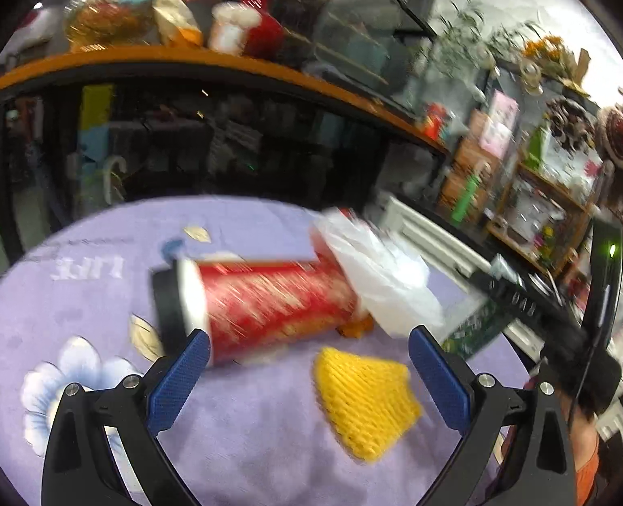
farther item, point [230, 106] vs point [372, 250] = point [230, 106]
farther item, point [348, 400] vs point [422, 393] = point [422, 393]
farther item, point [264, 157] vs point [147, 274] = point [264, 157]
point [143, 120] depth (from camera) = 1026 millimetres
